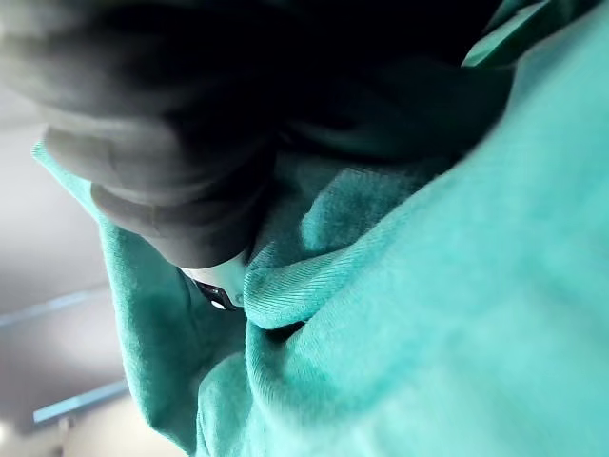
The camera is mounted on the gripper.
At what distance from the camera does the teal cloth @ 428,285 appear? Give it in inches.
1.9
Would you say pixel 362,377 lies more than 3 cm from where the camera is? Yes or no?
Yes
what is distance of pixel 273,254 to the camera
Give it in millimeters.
68
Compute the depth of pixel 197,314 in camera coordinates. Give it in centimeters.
10.4
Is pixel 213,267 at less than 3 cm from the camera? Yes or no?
No
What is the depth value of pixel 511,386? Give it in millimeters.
38
